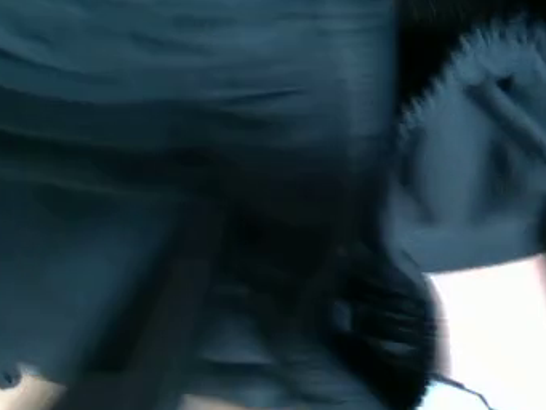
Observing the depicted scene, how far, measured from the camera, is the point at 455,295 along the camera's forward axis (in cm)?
121.1

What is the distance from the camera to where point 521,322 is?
1192mm

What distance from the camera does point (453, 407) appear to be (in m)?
0.919

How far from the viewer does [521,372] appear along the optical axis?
1.163 meters

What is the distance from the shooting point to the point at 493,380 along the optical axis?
3.813ft

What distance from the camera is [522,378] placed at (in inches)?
45.67

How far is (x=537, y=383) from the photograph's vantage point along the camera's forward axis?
1.156 m

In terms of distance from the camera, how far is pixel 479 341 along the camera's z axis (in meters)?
1.185

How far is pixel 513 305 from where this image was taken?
1.204m
